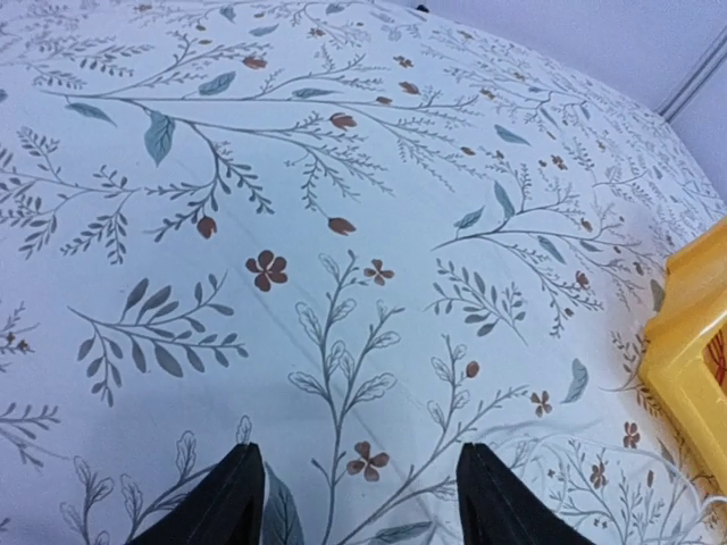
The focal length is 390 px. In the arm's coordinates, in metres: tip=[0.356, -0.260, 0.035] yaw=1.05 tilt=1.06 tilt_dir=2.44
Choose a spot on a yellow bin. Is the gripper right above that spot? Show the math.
Yellow bin: pixel (683, 369)
Going straight down, the gripper lands at: (334, 468)
Error right in the picture ≈ 0.159 m
Error up in the picture ≈ 0.027 m
Picture right, in the arm's axes = (cos(yaw), sin(yaw)) = (cos(1.05), sin(1.05)) = (0.498, 0.867)
Picture up, in the arm's axes = (-sin(yaw), cos(yaw)) = (-0.867, 0.498)
Move = error right × picture right + error up × picture up = 0.159 × (0.498, 0.867) + 0.027 × (-0.867, 0.498) = (0.056, 0.151) m
Goal = tip + move = (0.356, -0.260) + (0.056, 0.151) = (0.412, -0.109) m
Distance to move = √(0.056² + 0.151²) = 0.161 m
Lined up (within 0.02 m)? 0.161 ≥ 0.02, so no
